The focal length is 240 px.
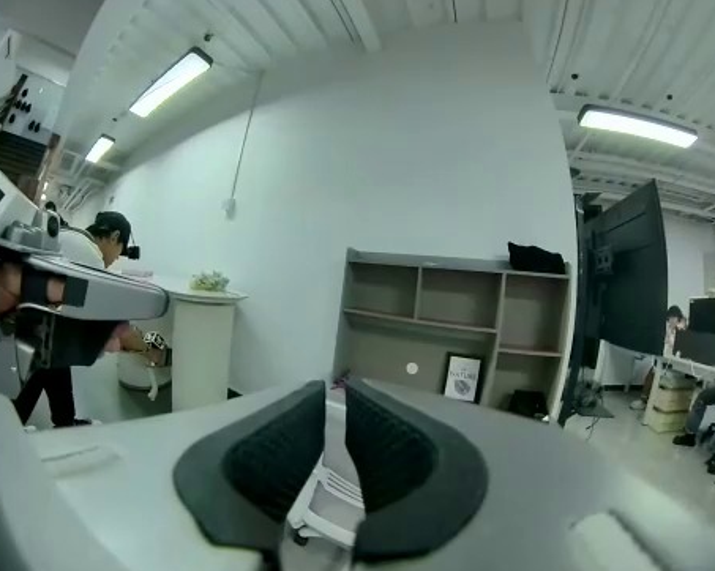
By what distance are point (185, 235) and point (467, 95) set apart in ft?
7.207

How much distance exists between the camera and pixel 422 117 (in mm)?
1021

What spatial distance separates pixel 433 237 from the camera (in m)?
1.003

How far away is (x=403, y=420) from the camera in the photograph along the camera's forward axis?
78 millimetres

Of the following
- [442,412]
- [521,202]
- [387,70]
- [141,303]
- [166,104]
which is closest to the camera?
[442,412]

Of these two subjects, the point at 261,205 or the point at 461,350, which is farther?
the point at 261,205

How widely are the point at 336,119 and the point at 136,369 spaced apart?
6.617 feet

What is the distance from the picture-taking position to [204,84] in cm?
157.5

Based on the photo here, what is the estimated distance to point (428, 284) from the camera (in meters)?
1.008

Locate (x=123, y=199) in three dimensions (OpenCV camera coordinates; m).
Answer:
(-3.423, -1.207, 2.409)

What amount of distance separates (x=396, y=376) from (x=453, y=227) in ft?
2.255

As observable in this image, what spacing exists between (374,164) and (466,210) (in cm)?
49.3

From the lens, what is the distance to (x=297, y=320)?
4.015ft

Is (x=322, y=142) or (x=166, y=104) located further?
(x=166, y=104)

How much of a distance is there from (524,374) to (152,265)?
2.923 m

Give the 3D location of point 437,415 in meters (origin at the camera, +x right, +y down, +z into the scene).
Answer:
(0.028, 0.045, 0.078)

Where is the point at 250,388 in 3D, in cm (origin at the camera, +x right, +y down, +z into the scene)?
(-63.9, 64.5, 132.3)

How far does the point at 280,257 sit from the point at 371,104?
1.015 m

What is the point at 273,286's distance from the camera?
4.222 feet

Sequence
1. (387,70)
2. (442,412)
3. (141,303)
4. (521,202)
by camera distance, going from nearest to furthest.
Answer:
(442,412), (141,303), (521,202), (387,70)

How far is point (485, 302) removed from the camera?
92.7 centimetres

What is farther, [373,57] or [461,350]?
[373,57]

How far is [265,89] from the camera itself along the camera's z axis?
4.717ft
